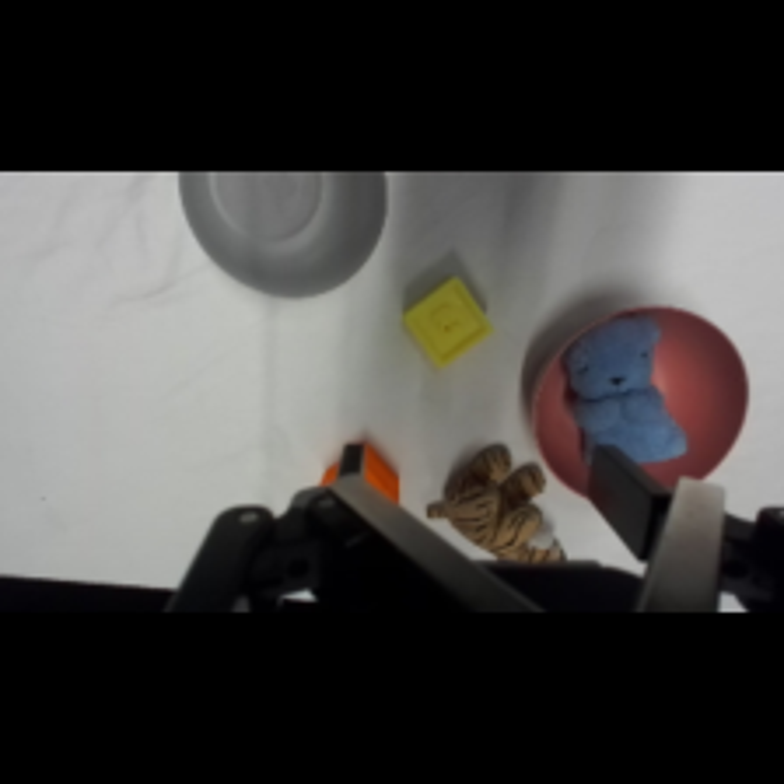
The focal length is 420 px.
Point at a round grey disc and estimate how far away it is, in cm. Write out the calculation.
Position in the image: (278, 232)
Edge pixels: (194, 234), (379, 234)
Size in the image = 379 - 194 = 185 px
Real size ≈ 15.2 cm
Depth = focal length · real size / size in the image = 420 · 15.2 / 185 = 34.5 cm
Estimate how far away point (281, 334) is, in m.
0.405
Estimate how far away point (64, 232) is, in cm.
38.3
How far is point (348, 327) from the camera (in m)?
0.403
